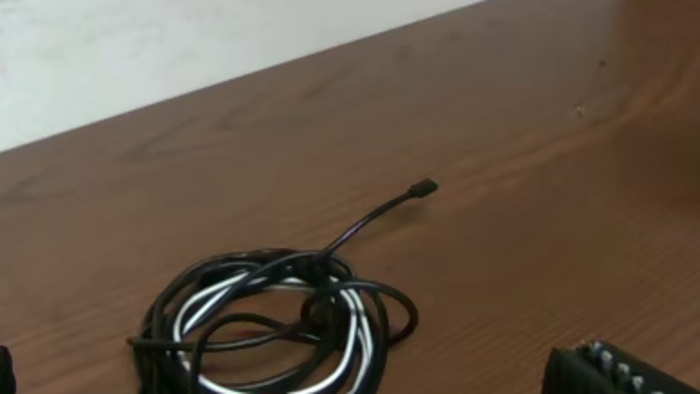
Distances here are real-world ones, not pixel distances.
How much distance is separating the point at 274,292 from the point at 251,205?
10.0 cm

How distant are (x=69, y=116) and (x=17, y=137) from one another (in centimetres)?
5.4

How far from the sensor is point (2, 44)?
0.497 metres

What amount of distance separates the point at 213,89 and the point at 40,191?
0.227 metres

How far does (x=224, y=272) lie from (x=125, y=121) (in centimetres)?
29.0

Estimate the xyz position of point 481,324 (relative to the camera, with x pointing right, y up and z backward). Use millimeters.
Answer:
(71, -70, -338)

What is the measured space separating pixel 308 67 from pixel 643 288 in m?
0.430

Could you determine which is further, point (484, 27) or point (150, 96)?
point (484, 27)

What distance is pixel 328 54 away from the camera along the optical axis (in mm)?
701

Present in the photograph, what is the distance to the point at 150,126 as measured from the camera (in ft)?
1.842

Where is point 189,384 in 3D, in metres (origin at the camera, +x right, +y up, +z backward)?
(-0.074, -0.087, -0.268)

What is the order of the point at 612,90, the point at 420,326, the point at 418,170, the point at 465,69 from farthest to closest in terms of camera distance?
1. the point at 465,69
2. the point at 612,90
3. the point at 418,170
4. the point at 420,326

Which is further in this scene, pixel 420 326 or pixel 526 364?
pixel 420 326

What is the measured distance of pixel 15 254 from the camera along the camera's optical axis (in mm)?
401

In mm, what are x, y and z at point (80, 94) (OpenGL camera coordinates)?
(-271, 103, -556)

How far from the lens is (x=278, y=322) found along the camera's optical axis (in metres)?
0.336

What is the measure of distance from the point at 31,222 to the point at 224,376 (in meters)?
0.234

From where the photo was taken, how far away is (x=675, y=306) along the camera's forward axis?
1.139 ft

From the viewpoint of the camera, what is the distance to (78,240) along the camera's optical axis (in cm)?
41.3

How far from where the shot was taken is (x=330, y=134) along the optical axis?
1.750 ft

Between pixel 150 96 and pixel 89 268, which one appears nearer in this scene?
pixel 89 268

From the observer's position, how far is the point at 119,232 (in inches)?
16.54

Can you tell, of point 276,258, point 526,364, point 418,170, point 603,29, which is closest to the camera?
point 526,364
